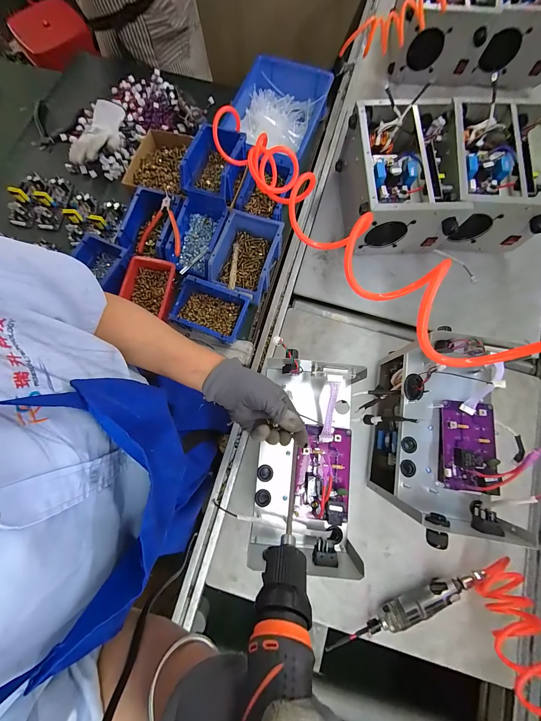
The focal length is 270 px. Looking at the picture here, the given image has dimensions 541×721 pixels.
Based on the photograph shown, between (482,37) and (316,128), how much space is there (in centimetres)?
44.5

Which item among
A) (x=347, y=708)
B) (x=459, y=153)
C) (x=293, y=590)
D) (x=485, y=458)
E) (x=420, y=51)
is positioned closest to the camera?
(x=293, y=590)

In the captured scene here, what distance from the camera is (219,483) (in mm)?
562

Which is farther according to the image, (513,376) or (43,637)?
(513,376)

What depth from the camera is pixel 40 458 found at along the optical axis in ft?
0.62

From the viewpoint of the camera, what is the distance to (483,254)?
67.1cm

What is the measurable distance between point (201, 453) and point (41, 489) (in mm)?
294

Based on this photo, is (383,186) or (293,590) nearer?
(293,590)

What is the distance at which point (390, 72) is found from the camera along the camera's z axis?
77.4 centimetres

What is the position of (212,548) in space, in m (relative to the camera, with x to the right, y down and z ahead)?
(-0.115, 0.375, 0.538)

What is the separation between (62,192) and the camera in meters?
0.67

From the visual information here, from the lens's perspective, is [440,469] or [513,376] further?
[513,376]

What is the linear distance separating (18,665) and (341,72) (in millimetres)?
1250

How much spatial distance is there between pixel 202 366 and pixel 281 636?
262 mm

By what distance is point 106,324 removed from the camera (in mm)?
331

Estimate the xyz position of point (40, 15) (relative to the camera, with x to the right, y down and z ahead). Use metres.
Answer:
(-1.047, -1.576, 1.228)

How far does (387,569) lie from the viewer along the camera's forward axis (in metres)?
0.53

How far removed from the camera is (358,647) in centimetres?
60.4

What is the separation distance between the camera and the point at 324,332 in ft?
2.08

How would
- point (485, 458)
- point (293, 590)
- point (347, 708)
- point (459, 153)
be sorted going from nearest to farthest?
point (293, 590) < point (485, 458) < point (347, 708) < point (459, 153)

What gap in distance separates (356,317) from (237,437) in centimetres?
40.0

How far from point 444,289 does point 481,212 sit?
17.4cm

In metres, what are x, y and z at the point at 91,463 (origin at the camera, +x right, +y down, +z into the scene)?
(-0.153, 0.088, 0.230)
